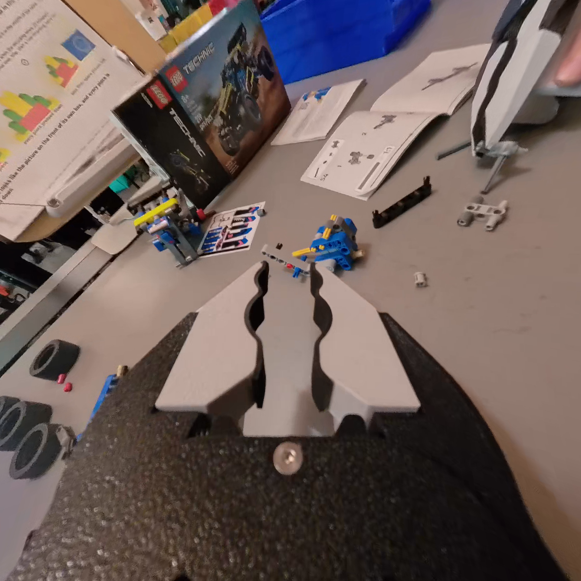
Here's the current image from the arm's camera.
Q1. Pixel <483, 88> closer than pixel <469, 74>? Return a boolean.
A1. True

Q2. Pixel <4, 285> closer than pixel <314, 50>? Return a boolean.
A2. False

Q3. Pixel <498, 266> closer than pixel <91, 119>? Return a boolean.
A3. True

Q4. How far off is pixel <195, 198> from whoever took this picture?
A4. Approximately 34.3 centimeters.

